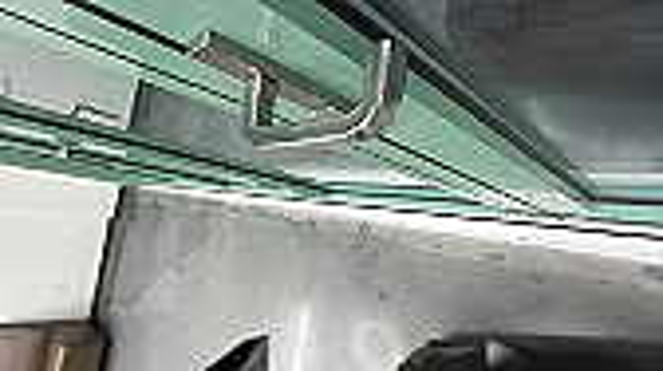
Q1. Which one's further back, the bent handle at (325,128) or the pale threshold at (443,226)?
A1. The pale threshold, I'd say.

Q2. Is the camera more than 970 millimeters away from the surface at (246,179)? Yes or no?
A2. Yes.

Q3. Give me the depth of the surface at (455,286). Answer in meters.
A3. Estimated at 1.217 meters.

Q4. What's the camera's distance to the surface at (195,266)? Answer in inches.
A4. 100.4 inches or so.

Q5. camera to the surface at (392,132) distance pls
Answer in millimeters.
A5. Maybe 400 millimeters.

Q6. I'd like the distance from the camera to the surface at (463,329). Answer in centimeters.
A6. About 116.8 centimeters.

